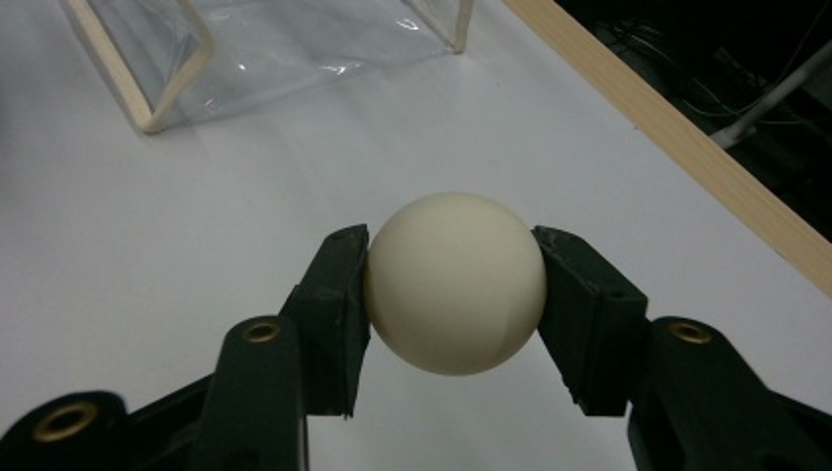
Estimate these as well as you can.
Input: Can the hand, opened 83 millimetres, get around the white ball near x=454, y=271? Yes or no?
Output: Yes
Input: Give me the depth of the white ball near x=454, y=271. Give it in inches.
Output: 3.2 inches
